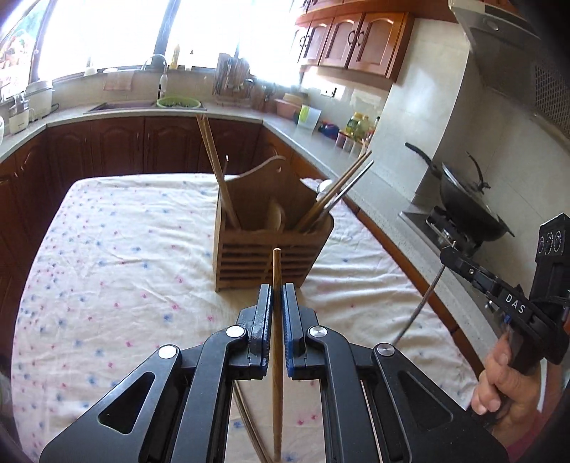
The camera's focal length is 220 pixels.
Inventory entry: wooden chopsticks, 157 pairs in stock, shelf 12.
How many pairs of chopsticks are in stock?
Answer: There are 157 pairs of chopsticks in stock.
Compare the slatted wooden utensil holder located at [249, 263] with the spot at pixel [348, 155]: which one is closer to the camera?
Answer: slatted wooden utensil holder located at [249, 263]
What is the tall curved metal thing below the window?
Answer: A faucet
Tell me how much more distant the spot at pixel [331, 275] is than the white flowered cloth located at [124, 249]. [centimeters] Leave out the unit.
Answer: 8.8
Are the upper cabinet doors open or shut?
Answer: Shut
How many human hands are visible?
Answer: There is one hand visible.
Depth reading at the wooden chopstick located at [276, 270] (centimeters)? Leave out the unit.
Answer: 13.2
